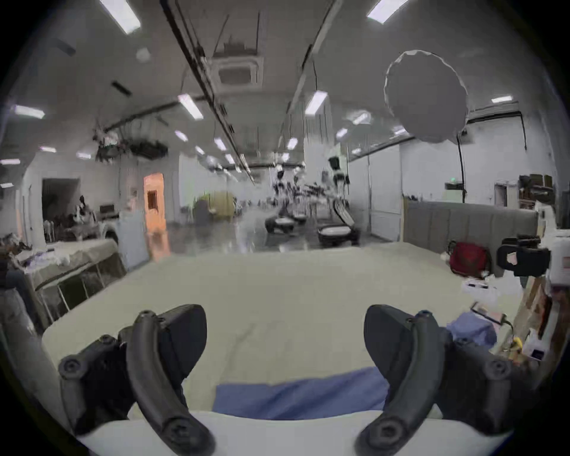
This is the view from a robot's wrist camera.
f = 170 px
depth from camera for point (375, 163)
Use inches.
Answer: 118.6 in
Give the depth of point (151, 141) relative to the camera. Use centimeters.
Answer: 449.1 cm
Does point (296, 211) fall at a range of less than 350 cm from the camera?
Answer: No
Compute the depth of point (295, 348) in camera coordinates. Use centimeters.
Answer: 35.5 cm
